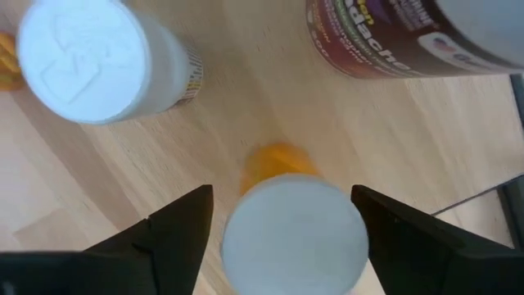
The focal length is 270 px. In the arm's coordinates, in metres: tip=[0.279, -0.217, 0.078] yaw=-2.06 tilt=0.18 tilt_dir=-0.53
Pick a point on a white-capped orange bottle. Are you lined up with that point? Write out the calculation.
White-capped orange bottle: at (291, 238)
Where the gripper would land: (285, 194)
Gap right in the picture ≈ -0.001 m
Gap up in the picture ≈ -0.002 m
Picture right, in the arm's axes = (cos(yaw), sin(yaw)) = (cos(-2.06), sin(-2.06)) = (-0.470, -0.883)
Picture up, in the arm's axes = (-sin(yaw), cos(yaw)) = (0.883, -0.470)
Move = gap right * picture right + gap up * picture up = -0.001 * (-0.470, -0.883) + (-0.002) * (0.883, -0.470) = (-0.001, 0.002) m
Target = tip + move = (0.279, -0.217) + (-0.001, 0.002) = (0.278, -0.215) m
Distance to move = sqrt((-0.001)^2 + 0.002^2) = 0.002 m
Lined up (within 0.02 m)? 0.002 < 0.02, so yes
